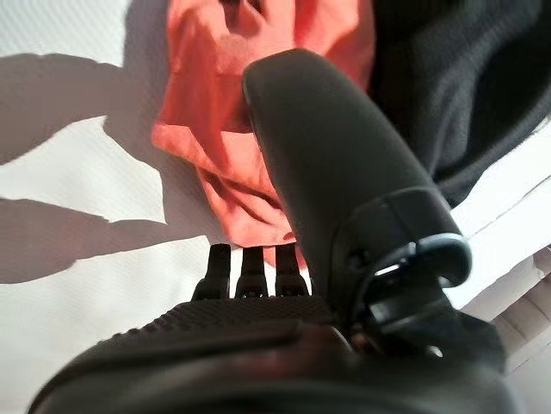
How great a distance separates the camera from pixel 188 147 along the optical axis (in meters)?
0.130
